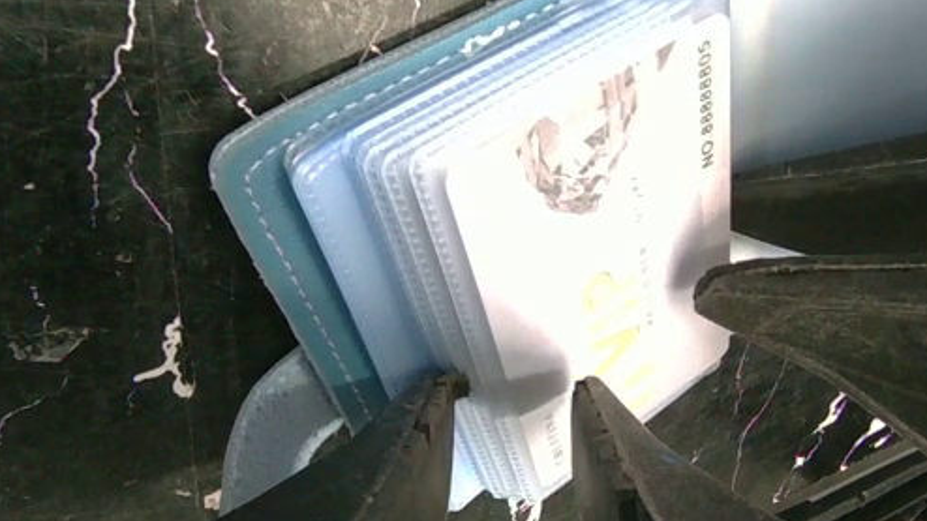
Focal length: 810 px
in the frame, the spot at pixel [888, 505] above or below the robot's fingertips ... below
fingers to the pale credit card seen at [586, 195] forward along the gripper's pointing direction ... 1.6 centimeters
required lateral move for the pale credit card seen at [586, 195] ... right
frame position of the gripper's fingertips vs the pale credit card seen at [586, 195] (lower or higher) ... lower
